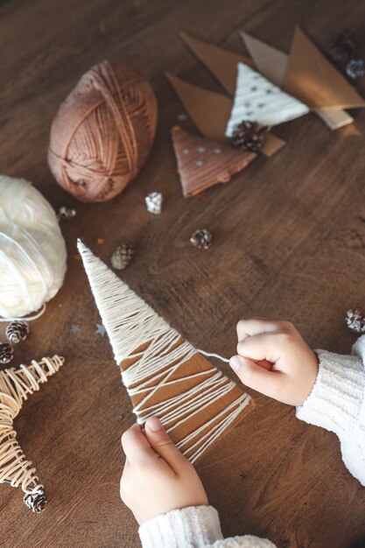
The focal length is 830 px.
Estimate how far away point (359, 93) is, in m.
0.851
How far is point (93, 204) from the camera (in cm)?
80.8
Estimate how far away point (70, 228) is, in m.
0.800
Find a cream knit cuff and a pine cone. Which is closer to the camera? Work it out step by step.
Cream knit cuff: pixel (335, 393), depth ≈ 68.1 cm
Pine cone: pixel (249, 136), depth ≈ 81.0 cm
Depths: 68.1 < 81.0
Answer: cream knit cuff
